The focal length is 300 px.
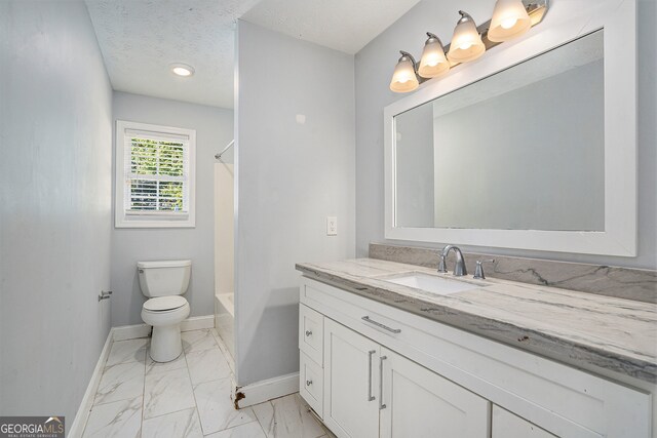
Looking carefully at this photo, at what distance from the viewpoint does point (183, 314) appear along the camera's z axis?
2463 mm

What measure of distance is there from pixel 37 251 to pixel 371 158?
5.80 ft

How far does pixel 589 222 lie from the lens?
3.46ft

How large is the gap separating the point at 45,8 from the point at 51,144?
0.49 meters

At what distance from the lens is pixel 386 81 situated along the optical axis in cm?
197

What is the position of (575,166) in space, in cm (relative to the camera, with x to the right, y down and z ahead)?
(90, -19, 110)

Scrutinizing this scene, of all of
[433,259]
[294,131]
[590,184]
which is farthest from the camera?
[294,131]

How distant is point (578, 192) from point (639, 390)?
2.44 ft

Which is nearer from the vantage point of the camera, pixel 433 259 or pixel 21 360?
pixel 21 360

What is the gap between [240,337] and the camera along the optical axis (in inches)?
73.7

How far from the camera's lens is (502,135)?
1.36m

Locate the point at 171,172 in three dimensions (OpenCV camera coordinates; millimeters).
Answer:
(-1596, -471, 3094)

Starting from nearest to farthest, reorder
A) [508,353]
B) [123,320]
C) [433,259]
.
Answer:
[508,353], [433,259], [123,320]

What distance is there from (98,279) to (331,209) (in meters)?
1.69

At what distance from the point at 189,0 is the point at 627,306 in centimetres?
231

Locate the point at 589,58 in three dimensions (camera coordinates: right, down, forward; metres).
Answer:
(0.91, -0.56, 1.05)

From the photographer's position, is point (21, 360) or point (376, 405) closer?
point (21, 360)

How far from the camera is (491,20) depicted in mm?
1273

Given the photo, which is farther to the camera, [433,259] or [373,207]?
[373,207]

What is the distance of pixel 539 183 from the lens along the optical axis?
3.99 feet

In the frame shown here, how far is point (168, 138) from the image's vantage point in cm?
308

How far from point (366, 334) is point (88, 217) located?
69.7 inches

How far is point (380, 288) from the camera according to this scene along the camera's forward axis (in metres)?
1.13
